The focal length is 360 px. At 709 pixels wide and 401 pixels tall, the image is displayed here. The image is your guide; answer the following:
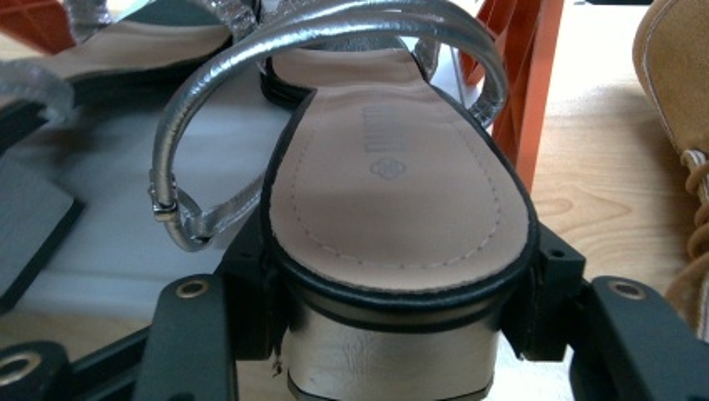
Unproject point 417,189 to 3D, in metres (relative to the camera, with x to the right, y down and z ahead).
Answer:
(0.011, -0.002, 0.064)

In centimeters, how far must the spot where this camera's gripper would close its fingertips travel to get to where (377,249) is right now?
5.6

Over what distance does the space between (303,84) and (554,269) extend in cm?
13.2

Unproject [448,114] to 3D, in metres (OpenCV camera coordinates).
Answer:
(0.021, -0.019, 0.080)

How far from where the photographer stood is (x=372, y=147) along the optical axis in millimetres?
72

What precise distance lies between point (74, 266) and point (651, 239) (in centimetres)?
22.8

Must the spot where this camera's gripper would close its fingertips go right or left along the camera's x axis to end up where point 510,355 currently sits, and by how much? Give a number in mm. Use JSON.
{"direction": "right", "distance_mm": 42}

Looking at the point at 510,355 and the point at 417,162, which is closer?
the point at 417,162

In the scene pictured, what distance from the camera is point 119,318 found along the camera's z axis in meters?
0.127

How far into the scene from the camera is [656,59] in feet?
0.550

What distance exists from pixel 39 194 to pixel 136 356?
0.345 ft

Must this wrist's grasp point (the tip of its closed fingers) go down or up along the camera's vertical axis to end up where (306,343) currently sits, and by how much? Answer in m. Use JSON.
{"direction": "down", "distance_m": 0.019}

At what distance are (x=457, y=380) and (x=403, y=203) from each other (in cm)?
3.4

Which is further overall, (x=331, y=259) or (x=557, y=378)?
(x=557, y=378)

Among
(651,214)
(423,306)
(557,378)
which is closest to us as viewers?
(423,306)

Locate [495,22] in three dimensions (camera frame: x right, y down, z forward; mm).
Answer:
(64, -79, 162)

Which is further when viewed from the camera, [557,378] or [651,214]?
[651,214]

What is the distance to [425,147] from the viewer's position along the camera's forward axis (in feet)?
0.234

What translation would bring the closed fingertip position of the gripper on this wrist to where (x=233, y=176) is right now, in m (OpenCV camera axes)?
(-0.062, -0.017, 0.048)

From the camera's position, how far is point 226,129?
180 millimetres

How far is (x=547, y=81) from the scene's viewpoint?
0.118 metres

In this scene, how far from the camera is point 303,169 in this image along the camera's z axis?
0.225 feet

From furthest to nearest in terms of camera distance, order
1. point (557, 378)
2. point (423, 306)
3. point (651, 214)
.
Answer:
point (651, 214) > point (557, 378) > point (423, 306)

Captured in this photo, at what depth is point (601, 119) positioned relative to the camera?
20.2cm

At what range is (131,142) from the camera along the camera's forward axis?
17.3cm

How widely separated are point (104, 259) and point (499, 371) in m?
0.144

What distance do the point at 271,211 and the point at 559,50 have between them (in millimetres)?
266
